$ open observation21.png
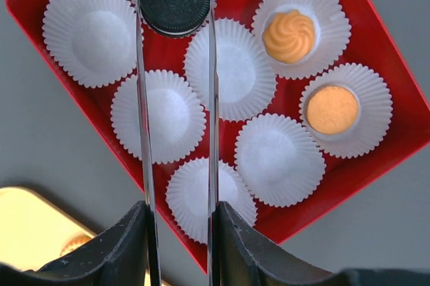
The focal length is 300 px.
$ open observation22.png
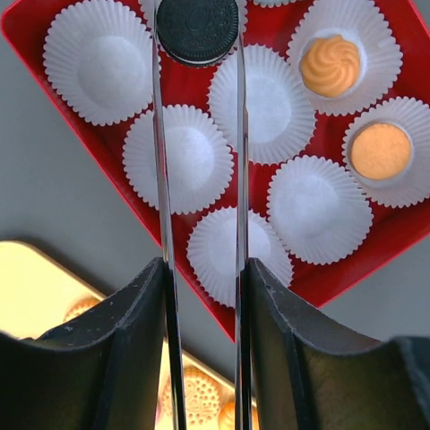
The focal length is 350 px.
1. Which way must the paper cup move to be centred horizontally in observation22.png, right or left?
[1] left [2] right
2
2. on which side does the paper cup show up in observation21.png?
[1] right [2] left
2
